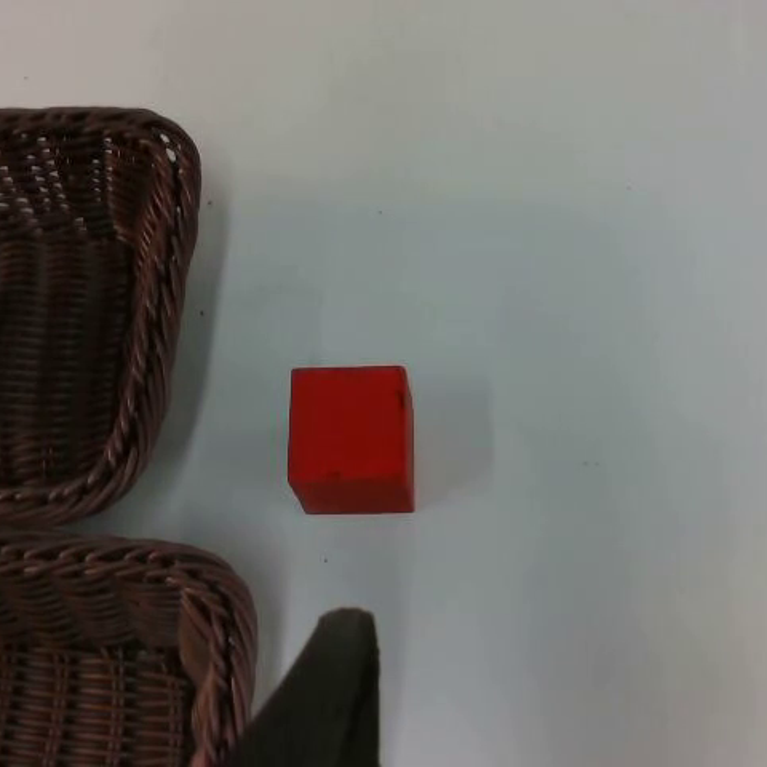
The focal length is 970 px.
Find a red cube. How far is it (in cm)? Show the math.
Location: (350, 414)
Opposite edges: (348, 368), (351, 514)
Apparent span = √((351 - 348)² + (514 - 368)²) = 146 px
Actual span ≈ 6.5 cm
Distance from the camera = focal length × actual span / apparent span = 970 × 6.5 / 146 = 43.2 cm
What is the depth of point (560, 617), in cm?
40.6
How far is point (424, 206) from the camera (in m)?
0.49
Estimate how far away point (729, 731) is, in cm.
38.4
